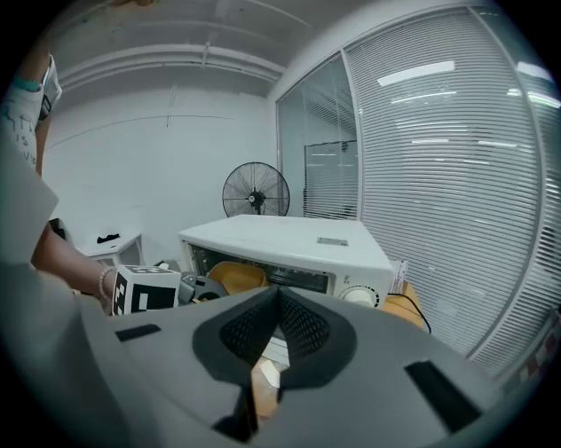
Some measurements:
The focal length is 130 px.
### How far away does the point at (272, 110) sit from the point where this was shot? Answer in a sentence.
The depth is 153 centimetres.

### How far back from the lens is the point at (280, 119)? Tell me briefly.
Maybe 150 centimetres.

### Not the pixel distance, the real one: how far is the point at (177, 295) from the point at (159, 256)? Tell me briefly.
~186 centimetres

